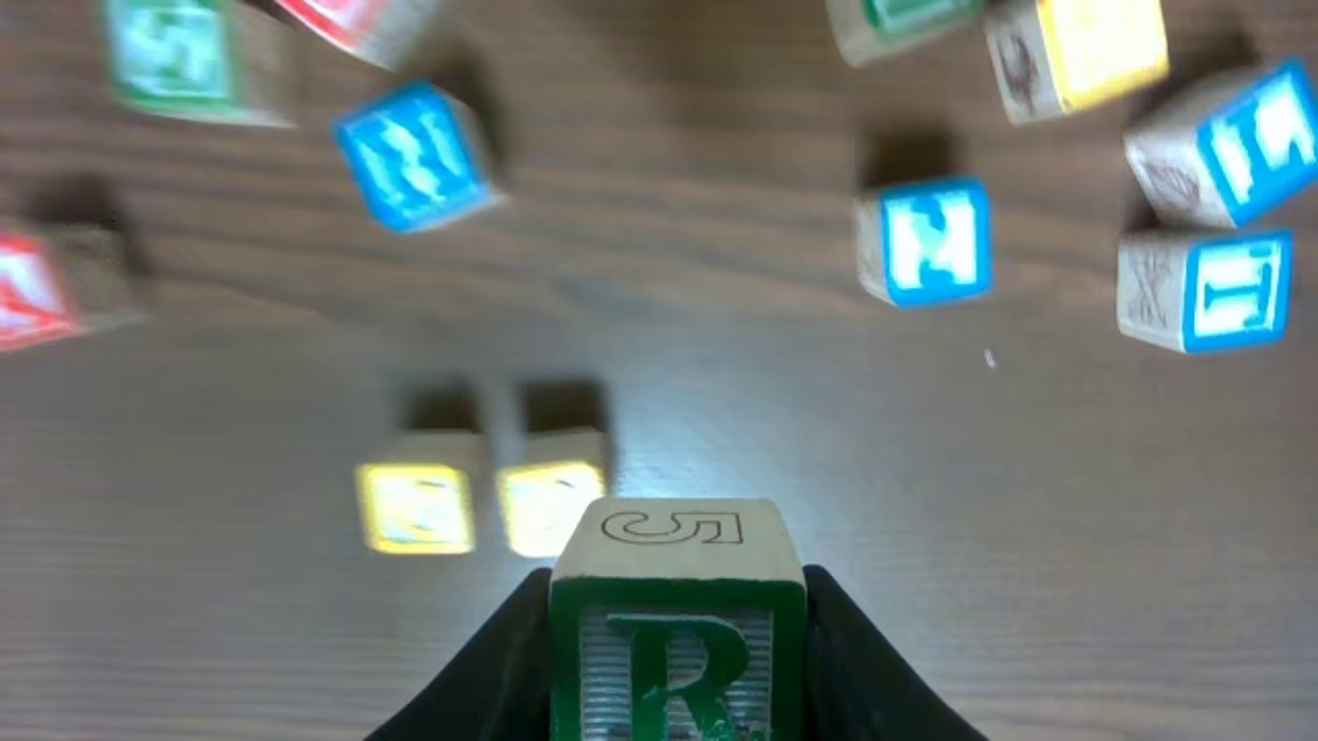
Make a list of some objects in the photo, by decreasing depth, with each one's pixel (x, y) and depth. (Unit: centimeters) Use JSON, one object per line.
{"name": "yellow letter block", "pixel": [417, 499], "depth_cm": 20.9}
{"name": "yellow letter block", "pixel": [544, 499], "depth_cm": 20.9}
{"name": "blue letter block", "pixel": [1191, 295], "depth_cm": 19.2}
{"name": "blue letter block", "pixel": [931, 241], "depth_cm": 18.8}
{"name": "blue letter block", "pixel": [414, 155], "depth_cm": 18.2}
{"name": "blue letter block", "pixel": [1259, 151], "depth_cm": 18.1}
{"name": "yellow letter block", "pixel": [1053, 58], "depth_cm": 17.5}

